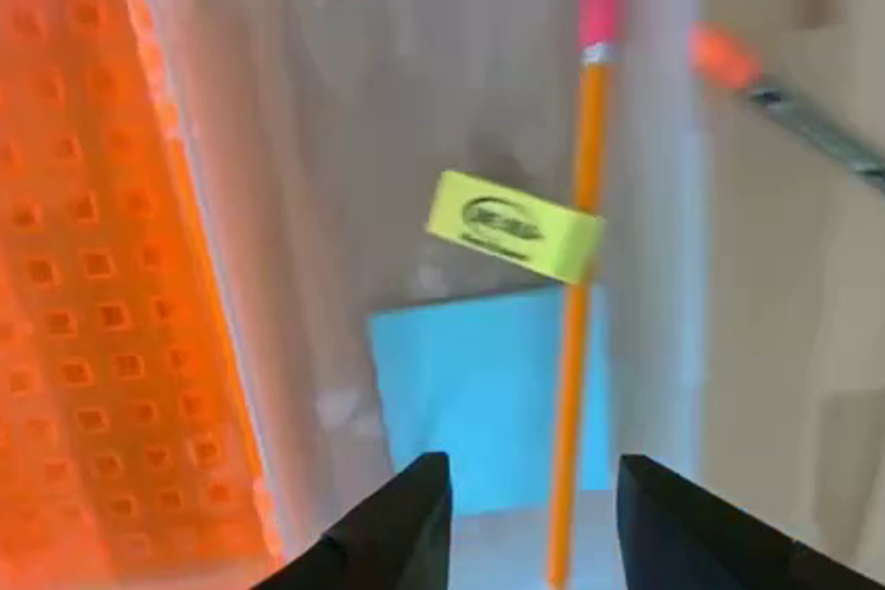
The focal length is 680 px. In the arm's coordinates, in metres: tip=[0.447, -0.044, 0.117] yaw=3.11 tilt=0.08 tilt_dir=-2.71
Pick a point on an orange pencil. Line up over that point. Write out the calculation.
Orange pencil: pixel (574, 344)
Where the gripper would land: (492, 320)
Offset right in the image ≈ 0.026 m
Offset up in the image ≈ -0.006 m
Image right, in the arm's axes = (cos(yaw), sin(yaw)) = (cos(3.11), sin(3.11)) = (-1.000, 0.032)
Image up, in the arm's axes = (-sin(yaw), cos(yaw)) = (-0.032, -1.000)
Move = offset right · image right + offset up · image up = 0.026 · (-1.000, 0.032) + (-0.006) · (-0.032, -1.000) = (-0.026, 0.007) m
Target = tip + move = (0.447, -0.044) + (-0.026, 0.007) = (0.421, -0.037) m
Length of the move = √((-0.026)² + 0.007²) = 0.027 m
Lined up already (within 0.02 m)? 0.027 ≥ 0.02, so no
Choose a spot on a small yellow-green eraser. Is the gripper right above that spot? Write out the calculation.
Small yellow-green eraser: pixel (515, 224)
Where the gripper would land: (492, 320)
Offset right in the image ≈ 0.006 m
Offset up in the image ≈ 0.032 m
Image right, in the arm's axes = (cos(yaw), sin(yaw)) = (cos(3.11), sin(3.11)) = (-1.000, 0.032)
Image up, in the arm's axes = (-sin(yaw), cos(yaw)) = (-0.032, -1.000)
Move = offset right · image right + offset up · image up = 0.006 · (-1.000, 0.032) + 0.032 · (-0.032, -1.000) = (-0.007, -0.032) m
Target = tip + move = (0.447, -0.044) + (-0.007, -0.032) = (0.440, -0.076) m
Length of the move = √((-0.007)² + (-0.032)²) = 0.033 m
Lined up (within 0.02 m)? 0.033 ≥ 0.02, so no
